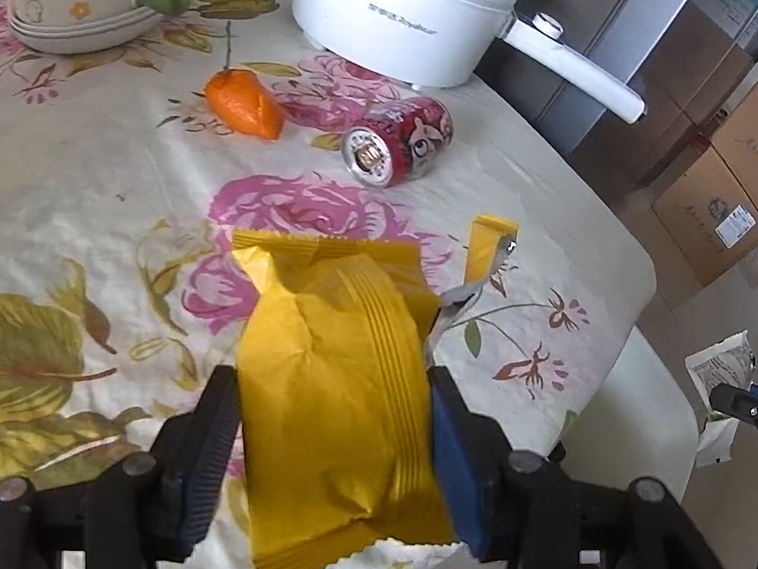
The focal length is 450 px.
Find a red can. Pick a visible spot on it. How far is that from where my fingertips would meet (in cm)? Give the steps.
Where the fingertips would meet: at (329, 382), depth ≈ 13.1 cm
Red can: at (401, 140), depth ≈ 28.8 cm
Forward = object depth - fingertip depth = 28.8 - 13.1 = 15.7 cm
Right of the fingertips ≈ 4.8 cm
Down from the fingertips ≈ -11.9 cm
Total distance = sqrt(forward^2 + right^2 + down^2) = sqrt(15.7^2 + 4.8^2 + (-11.9)^2) = 20.3 cm
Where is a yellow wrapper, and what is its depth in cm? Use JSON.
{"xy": [343, 390], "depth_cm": 10.3}
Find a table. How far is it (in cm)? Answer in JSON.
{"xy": [10, 216], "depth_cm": 22.1}
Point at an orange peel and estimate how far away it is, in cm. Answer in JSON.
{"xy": [245, 102], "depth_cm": 29.8}
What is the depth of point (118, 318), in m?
0.215
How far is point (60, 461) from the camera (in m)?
0.165
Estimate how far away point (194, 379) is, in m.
0.210
